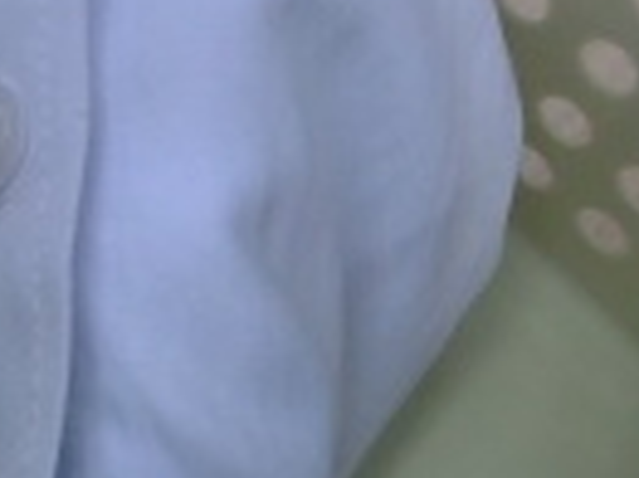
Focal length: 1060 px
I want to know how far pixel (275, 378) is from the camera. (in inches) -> About 3.8 in.
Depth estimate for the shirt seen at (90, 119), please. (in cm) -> About 9.7 cm.
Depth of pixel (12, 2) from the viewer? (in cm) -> About 10.0 cm.
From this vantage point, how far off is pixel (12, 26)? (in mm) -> About 100 mm.
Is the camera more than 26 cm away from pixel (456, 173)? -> No.
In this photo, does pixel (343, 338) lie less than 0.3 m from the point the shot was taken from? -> Yes.
